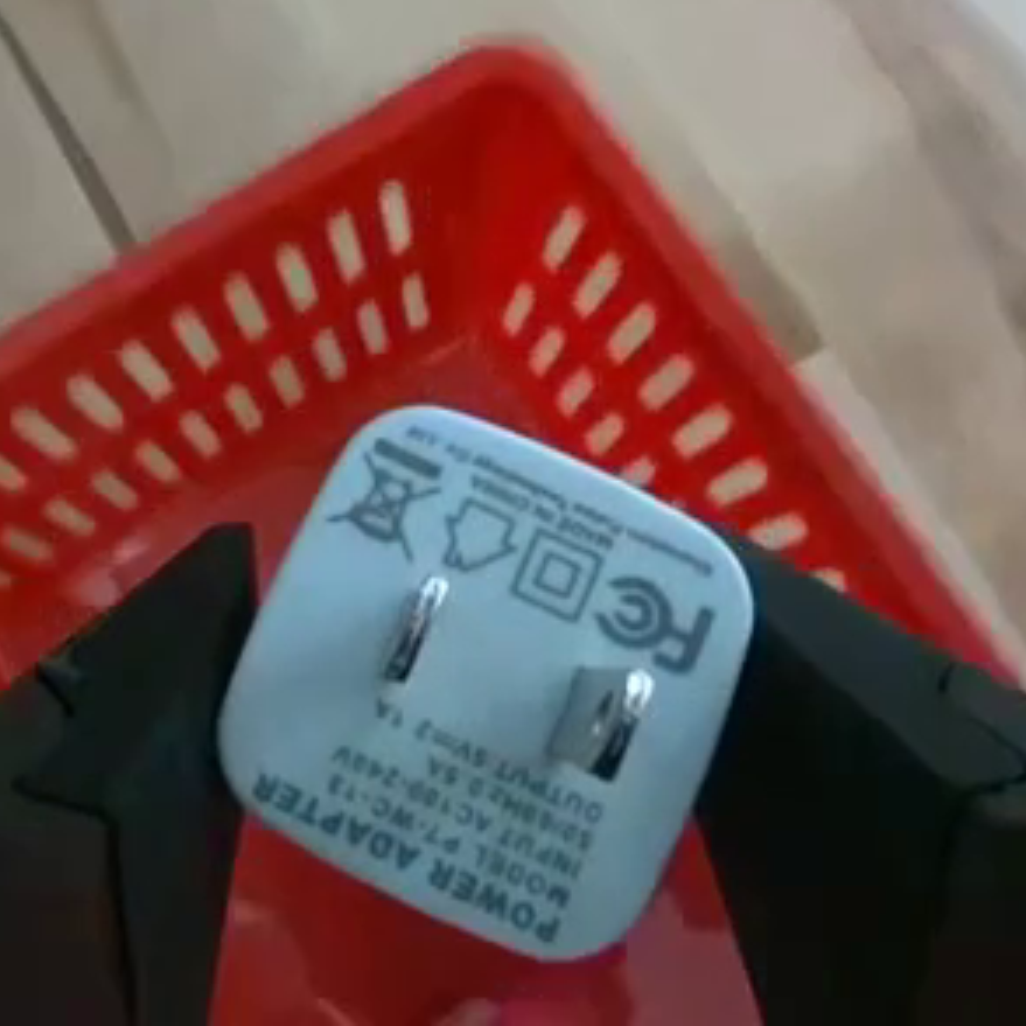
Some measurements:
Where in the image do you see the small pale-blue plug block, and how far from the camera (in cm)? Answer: (484, 684), 8.1 cm
